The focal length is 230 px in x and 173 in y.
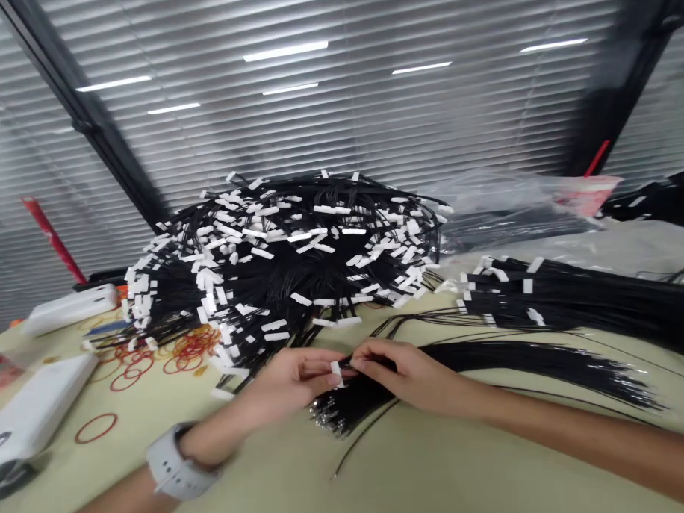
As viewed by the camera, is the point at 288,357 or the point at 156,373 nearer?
the point at 288,357

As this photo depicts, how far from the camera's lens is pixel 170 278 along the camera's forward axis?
1.321 feet

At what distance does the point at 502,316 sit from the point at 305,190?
0.374 m

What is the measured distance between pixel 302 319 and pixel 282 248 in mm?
141

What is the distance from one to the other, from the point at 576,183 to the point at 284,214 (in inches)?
24.11

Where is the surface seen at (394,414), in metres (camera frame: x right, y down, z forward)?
(0.049, 0.205, 0.239)

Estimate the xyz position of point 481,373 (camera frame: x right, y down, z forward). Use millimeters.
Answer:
(144, 165, 273)

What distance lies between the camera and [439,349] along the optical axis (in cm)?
30.6

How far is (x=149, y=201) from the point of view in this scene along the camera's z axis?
19.63 inches

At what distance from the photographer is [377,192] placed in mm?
402

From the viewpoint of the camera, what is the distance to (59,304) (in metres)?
0.419

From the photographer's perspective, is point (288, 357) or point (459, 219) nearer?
point (288, 357)

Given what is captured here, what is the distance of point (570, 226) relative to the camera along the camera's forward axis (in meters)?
0.499

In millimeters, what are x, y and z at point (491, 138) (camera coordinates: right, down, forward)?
(323, -348, 576)

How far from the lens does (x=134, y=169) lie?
1.540 ft

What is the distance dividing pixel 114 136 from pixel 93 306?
48.1cm

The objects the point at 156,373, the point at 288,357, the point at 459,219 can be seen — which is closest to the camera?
the point at 288,357

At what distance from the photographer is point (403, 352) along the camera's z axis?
237 millimetres

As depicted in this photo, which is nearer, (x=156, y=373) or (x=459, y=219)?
(x=156, y=373)

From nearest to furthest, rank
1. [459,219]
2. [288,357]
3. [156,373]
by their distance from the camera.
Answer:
[288,357], [156,373], [459,219]

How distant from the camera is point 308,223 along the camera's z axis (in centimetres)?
35.9

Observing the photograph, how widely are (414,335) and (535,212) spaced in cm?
43.9

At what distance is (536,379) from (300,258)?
319 mm
